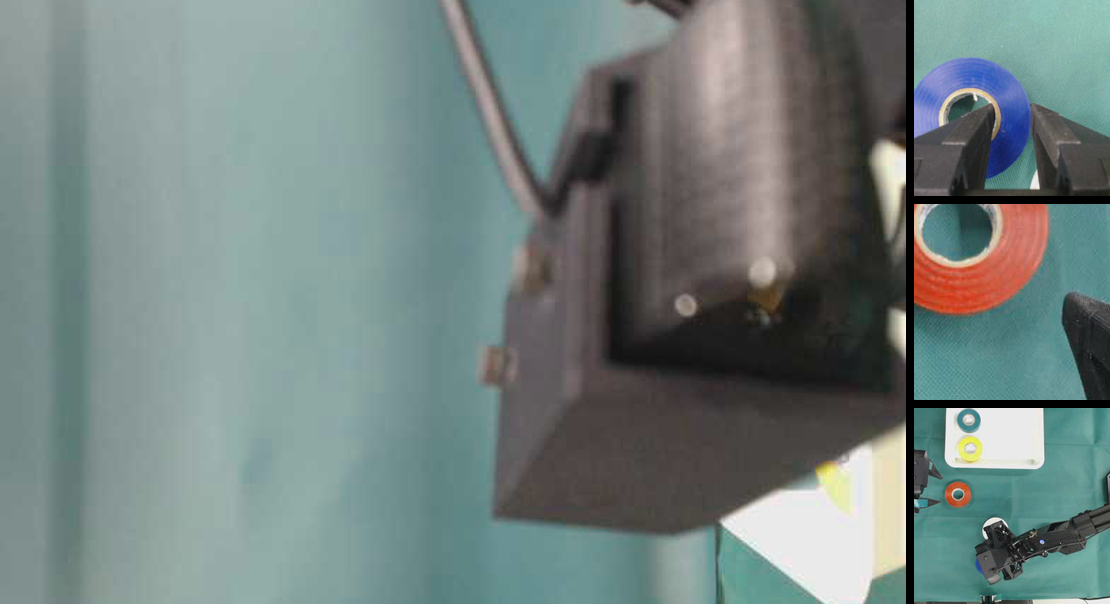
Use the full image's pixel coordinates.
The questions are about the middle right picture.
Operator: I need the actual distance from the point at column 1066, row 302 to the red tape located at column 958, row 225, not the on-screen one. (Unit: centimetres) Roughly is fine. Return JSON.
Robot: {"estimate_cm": 10}
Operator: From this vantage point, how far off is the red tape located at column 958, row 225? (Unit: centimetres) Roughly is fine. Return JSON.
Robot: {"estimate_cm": 24}
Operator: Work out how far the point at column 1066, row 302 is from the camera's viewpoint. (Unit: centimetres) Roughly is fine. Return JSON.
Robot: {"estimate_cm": 16}
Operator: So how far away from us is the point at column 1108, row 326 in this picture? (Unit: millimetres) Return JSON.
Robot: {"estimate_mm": 126}
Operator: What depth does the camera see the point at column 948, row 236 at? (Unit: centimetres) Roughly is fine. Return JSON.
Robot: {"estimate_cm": 24}
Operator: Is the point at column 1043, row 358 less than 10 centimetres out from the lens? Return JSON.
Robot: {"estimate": false}
